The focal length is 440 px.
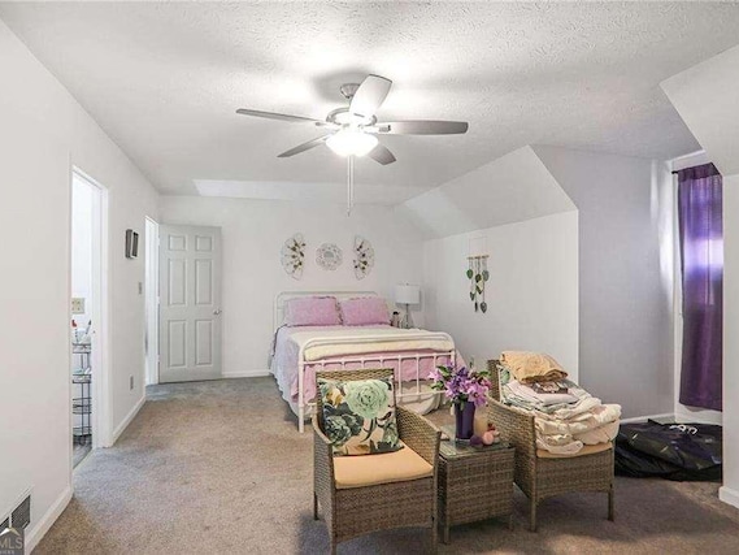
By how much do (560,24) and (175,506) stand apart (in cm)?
307

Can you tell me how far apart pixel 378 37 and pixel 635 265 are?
3.15m

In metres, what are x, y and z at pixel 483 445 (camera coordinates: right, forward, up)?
(0.58, 2.27, -0.85)

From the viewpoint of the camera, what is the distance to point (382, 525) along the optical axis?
1.96 meters

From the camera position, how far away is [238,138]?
11.0 feet

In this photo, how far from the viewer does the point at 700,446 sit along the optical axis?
10.2 feet

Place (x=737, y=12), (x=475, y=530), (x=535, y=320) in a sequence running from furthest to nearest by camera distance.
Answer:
(x=535, y=320)
(x=475, y=530)
(x=737, y=12)

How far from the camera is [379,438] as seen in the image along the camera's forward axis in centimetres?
224

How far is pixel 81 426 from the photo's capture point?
3551 mm

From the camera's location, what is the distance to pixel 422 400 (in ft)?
13.5

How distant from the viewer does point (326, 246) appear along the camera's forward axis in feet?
20.2

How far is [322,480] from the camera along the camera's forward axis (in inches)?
82.5

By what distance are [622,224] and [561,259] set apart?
1.92 feet

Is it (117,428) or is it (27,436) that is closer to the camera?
(27,436)

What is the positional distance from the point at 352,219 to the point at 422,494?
468 cm

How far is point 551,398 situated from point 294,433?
2121 mm

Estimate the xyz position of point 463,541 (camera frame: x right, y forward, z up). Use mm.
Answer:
(450, 2150, -1274)

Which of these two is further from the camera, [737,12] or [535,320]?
[535,320]

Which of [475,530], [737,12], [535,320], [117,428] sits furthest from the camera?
[535,320]

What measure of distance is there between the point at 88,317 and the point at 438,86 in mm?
3272

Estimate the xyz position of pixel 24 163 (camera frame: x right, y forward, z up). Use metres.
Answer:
(-1.56, 1.96, 0.52)

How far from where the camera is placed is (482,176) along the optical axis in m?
4.36

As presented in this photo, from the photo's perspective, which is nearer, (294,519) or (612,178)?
(294,519)
